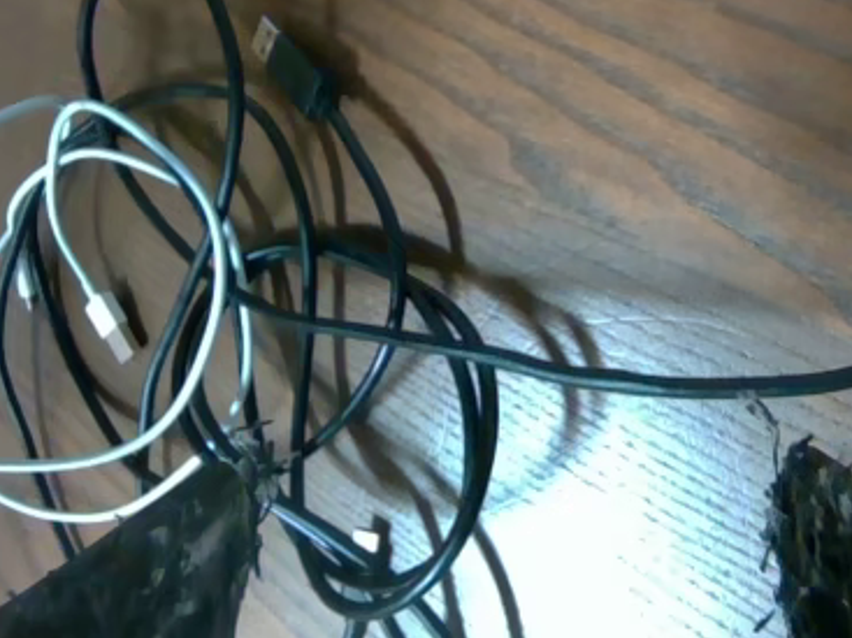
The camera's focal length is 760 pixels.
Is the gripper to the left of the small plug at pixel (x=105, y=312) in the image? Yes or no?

No

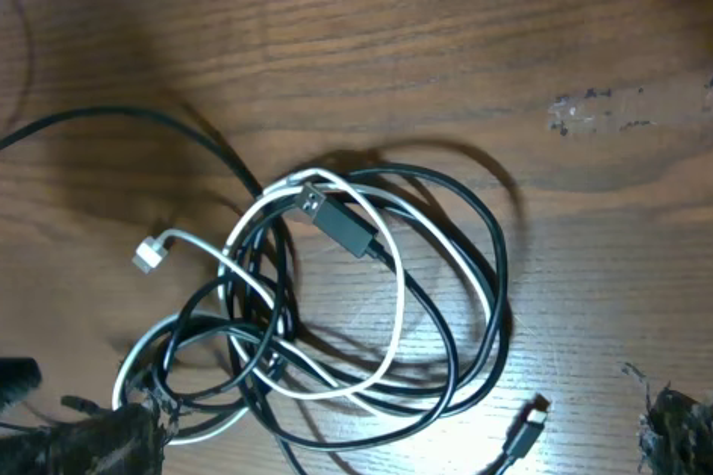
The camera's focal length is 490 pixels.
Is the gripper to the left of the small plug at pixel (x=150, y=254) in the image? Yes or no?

No

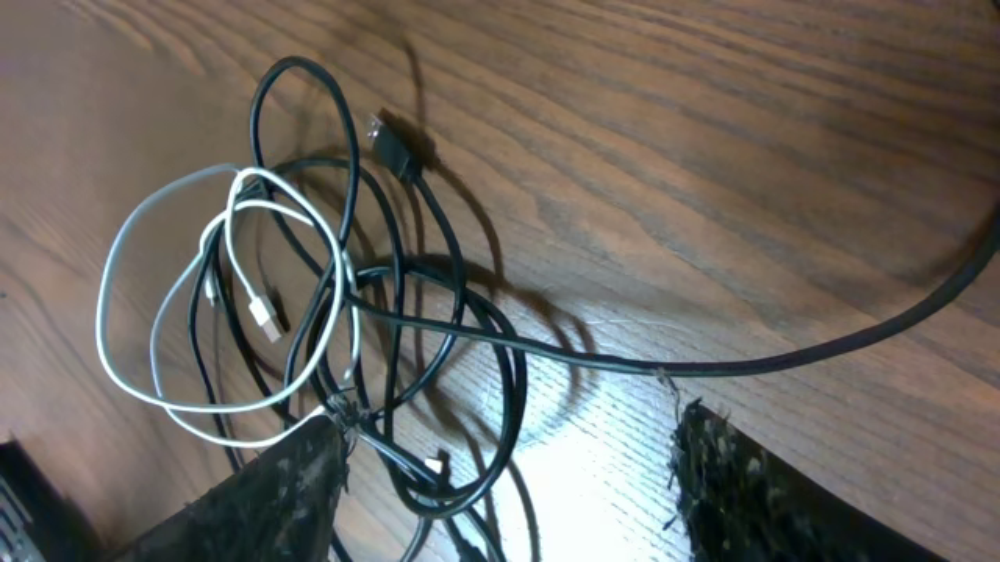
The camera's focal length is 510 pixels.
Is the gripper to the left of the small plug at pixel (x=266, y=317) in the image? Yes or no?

No

